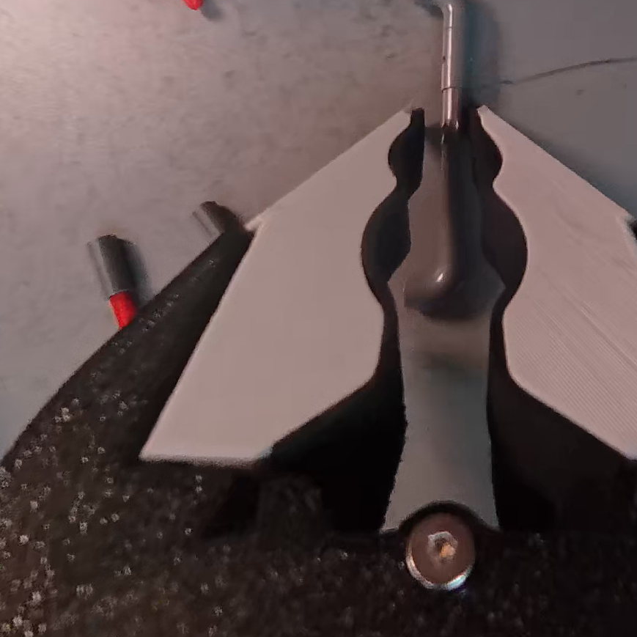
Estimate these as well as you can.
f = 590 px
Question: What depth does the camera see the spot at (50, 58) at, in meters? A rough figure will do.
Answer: 0.18 m

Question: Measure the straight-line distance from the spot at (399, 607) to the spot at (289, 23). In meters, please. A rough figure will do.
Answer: 0.15 m

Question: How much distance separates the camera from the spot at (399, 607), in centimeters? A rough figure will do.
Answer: 6 cm

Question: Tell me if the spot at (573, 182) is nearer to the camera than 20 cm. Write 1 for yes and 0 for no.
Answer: 1

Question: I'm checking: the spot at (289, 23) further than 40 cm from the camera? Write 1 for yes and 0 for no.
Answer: 0

